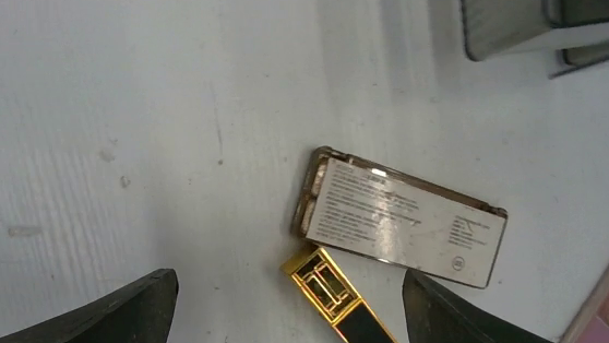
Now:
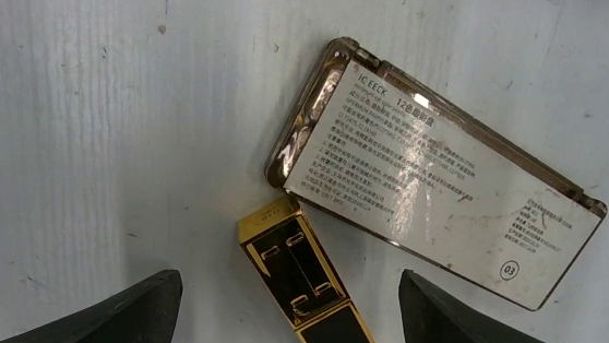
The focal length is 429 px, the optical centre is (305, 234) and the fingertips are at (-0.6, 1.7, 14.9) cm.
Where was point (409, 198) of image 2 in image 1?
[383, 229]
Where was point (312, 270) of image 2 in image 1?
[335, 284]
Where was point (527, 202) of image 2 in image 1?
[455, 217]
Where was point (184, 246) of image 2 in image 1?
[250, 290]
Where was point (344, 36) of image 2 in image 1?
[322, 145]
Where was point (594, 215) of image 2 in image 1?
[500, 217]
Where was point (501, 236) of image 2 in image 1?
[446, 242]
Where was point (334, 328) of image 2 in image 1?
[356, 318]
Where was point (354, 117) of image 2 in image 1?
[338, 188]
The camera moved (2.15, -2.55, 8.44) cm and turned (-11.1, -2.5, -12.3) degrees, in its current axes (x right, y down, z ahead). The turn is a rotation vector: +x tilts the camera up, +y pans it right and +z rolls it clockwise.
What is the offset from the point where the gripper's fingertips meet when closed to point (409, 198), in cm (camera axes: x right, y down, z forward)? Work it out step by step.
In image 1: (383, 229)
Lens distortion: small
With the camera's turn undone = (383, 229) rotated by (11.1, 2.5, 12.3) degrees = (412, 164)
Shift in y = 164 − 198 = -34 px
Pixels from centre = 164 − 234 = -70 px
Depth = (focal length × move down − pixels from centre × move ahead) ÷ shift = (429 × (-2.55) − (-70) × 8.44) ÷ (-34) = (-1093.95 − (-590.8)) ÷ (-34) = -503.15 ÷ (-34) = 14.8 cm
Right of the camera = (x − centre x) × depth ÷ focal length = (409 − 305) × 14.8 ÷ 429 = 3.6 cm
Down from the camera = (y − centre y) × depth ÷ focal length = (198 − 234) × 14.8 ÷ 429 = -1.2 cm
From the fingertips = (right, down, depth) − fingertips = (3.6, -1.2, 14.8) − (-0.6, 1.7, 14.9) = (4.2, -2.9, -0.1) cm
If I closed now, would that point be between the fingertips? no
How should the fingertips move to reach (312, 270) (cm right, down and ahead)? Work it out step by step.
In image 1: (335, 284)
Lens distortion: small
With the camera's turn undone = (335, 284) rotated by (11.1, 2.5, 12.3) degrees = (351, 209)
Shift in y = 209 − 270 = -61 px
Pixels from centre = 209 − 234 = -25 px
Depth = (focal length × move down − pixels from centre × move ahead) ÷ shift = (429 × (-2.55) − (-25) × 8.44) ÷ (-61) = (-1093.95 − (-211)) ÷ (-61) = -882.95 ÷ (-61) = 14.5 cm
Right of the camera = (x − centre x) × depth ÷ focal length = (312 − 305) × 14.5 ÷ 429 = 0.2 cm
Down from the camera = (y − centre y) × depth ÷ focal length = (270 − 234) × 14.5 ÷ 429 = 1.2 cm
From the fingertips = (right, down, depth) − fingertips = (0.2, 1.2, 14.5) − (-0.6, 1.7, 14.9) = (0.8, -0.5, -0.4) cm
If I closed now, would that point be between the fingertips? yes
